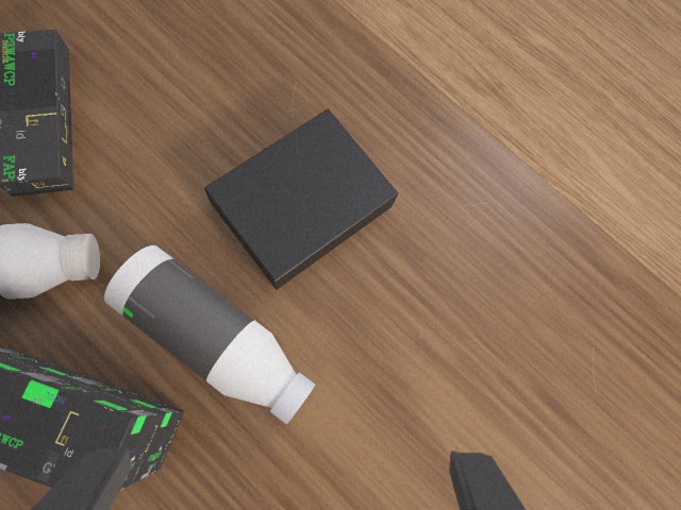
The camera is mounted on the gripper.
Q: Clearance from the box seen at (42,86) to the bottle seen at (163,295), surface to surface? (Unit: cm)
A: 8.4
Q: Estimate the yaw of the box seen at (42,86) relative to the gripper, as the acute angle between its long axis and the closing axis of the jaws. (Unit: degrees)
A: 80
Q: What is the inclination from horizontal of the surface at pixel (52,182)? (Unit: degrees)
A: 88
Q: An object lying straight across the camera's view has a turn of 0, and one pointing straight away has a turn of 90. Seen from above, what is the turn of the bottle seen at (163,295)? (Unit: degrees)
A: 36
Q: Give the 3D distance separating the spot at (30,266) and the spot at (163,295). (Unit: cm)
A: 8.4
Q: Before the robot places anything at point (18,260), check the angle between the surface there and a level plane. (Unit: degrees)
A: 28
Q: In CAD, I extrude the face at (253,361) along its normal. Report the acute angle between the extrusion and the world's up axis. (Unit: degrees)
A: 23
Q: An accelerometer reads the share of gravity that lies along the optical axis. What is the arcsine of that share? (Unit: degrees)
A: 74
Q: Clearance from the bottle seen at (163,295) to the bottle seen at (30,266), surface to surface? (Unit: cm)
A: 1.9
